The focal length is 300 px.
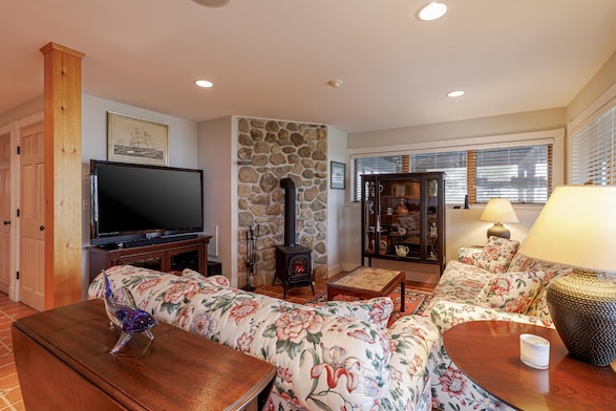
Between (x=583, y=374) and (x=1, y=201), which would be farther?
(x=1, y=201)

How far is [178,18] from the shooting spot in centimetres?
176

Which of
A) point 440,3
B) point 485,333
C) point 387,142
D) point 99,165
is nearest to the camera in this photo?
point 485,333

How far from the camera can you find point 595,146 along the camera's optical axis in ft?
8.85

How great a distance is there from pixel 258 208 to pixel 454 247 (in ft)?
9.06

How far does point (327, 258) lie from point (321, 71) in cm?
278

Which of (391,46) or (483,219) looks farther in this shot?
(483,219)

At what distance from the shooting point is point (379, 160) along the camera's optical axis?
15.7ft

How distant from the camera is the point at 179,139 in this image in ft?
13.1

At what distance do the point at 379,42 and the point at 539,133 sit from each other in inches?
110

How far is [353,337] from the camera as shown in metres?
0.81

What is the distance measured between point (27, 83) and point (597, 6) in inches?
174

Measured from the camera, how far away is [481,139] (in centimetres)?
396

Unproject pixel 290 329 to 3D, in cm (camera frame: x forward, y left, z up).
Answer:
(88, 5, -36)

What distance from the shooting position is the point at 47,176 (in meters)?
2.07

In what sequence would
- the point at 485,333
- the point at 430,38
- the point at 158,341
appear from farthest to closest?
the point at 430,38 > the point at 485,333 > the point at 158,341

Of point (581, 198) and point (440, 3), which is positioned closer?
point (581, 198)

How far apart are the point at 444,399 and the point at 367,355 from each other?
1.28 metres

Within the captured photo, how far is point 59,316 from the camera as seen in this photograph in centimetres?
118

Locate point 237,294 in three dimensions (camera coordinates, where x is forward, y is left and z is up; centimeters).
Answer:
(114, 27, -34)

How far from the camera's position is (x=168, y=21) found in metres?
1.79

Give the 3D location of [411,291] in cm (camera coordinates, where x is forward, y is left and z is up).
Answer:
(386, -133, -110)

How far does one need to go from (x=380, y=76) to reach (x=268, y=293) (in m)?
2.75
